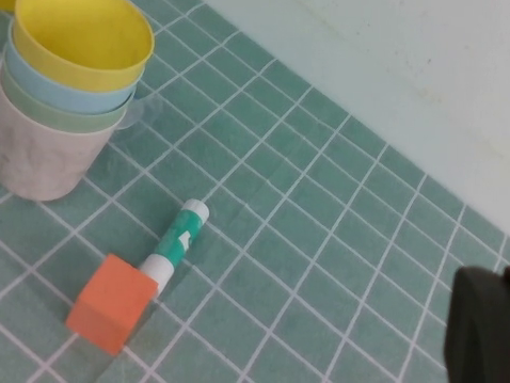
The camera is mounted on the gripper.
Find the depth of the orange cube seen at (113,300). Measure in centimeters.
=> 36.7
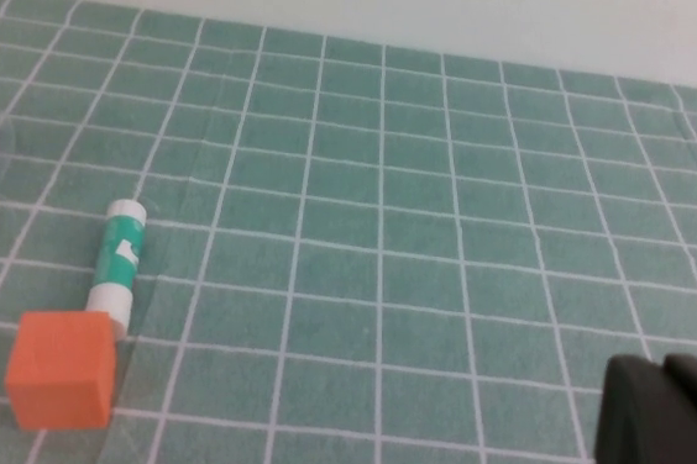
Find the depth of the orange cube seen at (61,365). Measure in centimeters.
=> 30.1
